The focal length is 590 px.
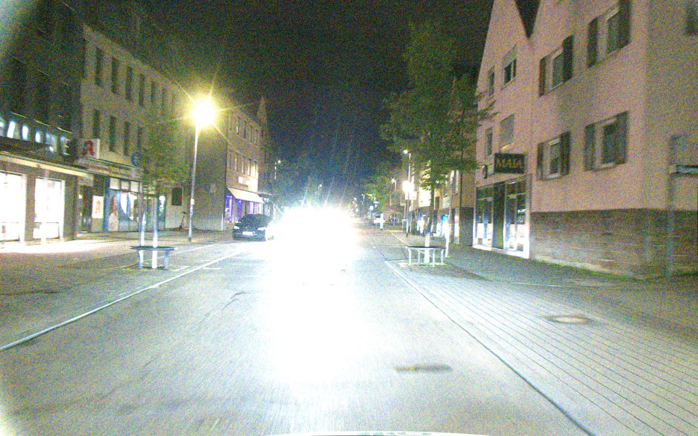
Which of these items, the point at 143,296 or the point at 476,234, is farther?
the point at 476,234

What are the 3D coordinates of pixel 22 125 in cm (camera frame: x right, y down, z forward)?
(-1179, -301, 2081)

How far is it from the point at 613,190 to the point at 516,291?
525 centimetres

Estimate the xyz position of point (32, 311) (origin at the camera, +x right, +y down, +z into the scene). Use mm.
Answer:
(-4899, 1403, 8916)

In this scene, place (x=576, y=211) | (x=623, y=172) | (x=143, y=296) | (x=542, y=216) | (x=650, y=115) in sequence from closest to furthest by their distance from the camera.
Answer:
(x=143, y=296)
(x=650, y=115)
(x=623, y=172)
(x=576, y=211)
(x=542, y=216)

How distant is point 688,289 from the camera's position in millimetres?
11847

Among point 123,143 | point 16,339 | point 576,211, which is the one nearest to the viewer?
point 16,339

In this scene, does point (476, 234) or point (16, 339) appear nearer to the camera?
point (16, 339)

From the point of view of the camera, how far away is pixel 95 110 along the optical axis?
2956 cm

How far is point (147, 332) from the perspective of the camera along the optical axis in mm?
7744

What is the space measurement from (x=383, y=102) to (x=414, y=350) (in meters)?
11.5

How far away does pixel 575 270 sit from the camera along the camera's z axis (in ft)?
56.7

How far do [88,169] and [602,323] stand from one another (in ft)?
86.8

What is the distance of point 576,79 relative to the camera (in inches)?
713

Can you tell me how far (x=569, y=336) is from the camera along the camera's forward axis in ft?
25.2

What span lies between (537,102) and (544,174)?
278 cm

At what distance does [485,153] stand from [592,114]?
11721 mm

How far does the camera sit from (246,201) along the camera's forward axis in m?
47.1

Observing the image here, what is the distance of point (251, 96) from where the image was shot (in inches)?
2702

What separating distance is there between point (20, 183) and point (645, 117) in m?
24.0

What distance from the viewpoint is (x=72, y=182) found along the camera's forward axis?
24.7m

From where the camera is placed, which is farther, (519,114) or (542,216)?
(519,114)

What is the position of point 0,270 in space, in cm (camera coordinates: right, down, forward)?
(-853, 129, 1412)
